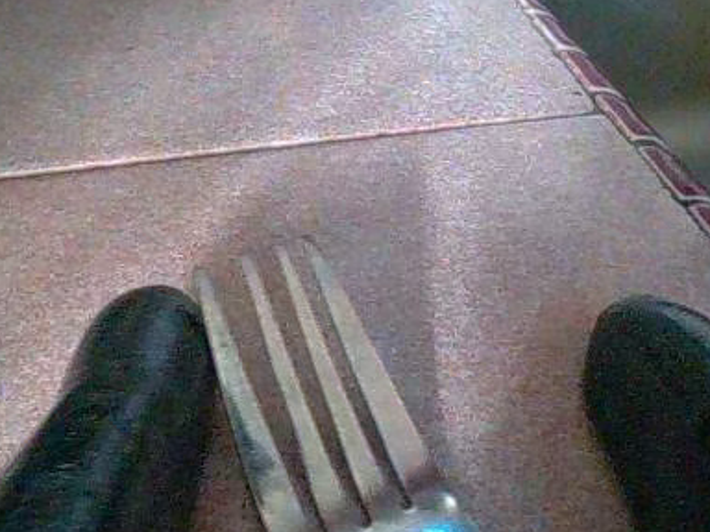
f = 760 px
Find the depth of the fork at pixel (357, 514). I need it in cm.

9.2 centimetres

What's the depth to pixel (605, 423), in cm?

10.0 centimetres

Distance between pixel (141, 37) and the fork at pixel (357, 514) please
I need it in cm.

14.4 centimetres

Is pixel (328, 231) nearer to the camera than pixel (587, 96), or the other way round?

pixel (328, 231)

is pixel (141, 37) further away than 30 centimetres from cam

nope

